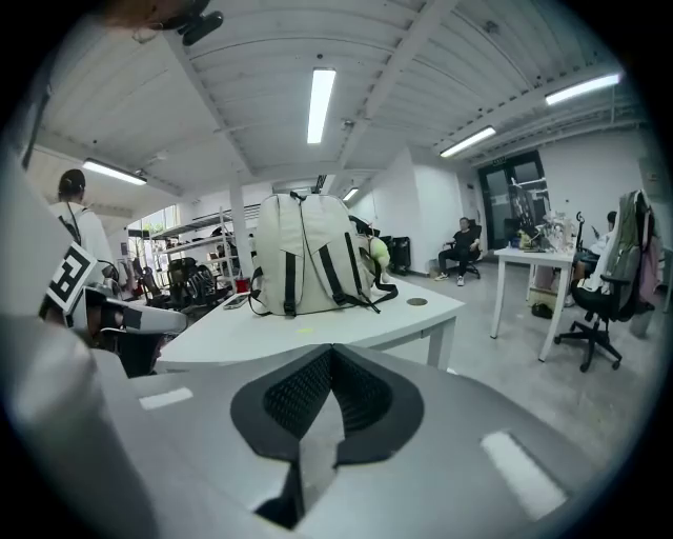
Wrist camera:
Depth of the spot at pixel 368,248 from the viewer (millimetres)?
491
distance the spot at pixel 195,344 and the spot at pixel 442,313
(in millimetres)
605
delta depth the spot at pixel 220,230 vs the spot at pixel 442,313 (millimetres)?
2349
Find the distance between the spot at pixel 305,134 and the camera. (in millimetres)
2143
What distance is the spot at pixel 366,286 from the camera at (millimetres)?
443
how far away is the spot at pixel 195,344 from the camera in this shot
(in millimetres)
295
